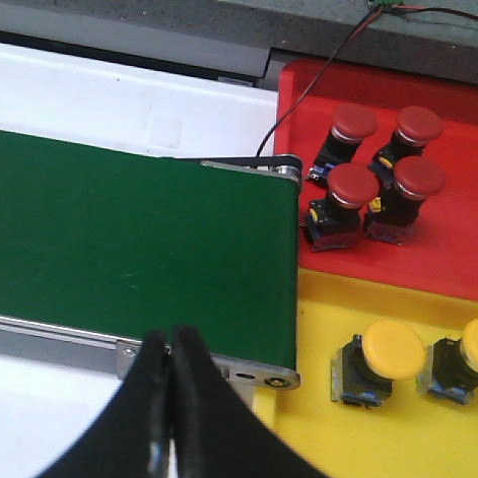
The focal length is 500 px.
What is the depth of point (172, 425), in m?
0.092
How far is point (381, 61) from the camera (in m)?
0.480
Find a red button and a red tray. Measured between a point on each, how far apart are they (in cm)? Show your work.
Red button: pixel (420, 126), depth ≈ 41.1 cm
Red tray: pixel (448, 256), depth ≈ 43.2 cm
Offset across the image ≈ 11.2 cm
Depth offset = 43.2 - 41.1 = 2.1 cm
Straight-line distance = sqrt(offset across the image^2 + depth offset^2) = sqrt(11.2^2 + 2.1^2) = 11.4 cm
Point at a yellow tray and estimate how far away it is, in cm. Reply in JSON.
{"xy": [418, 440], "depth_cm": 34.5}
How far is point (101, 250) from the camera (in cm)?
33.6
